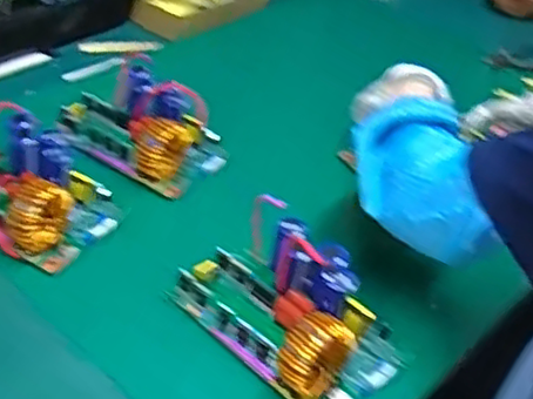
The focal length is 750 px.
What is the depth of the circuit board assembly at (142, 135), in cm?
86.6
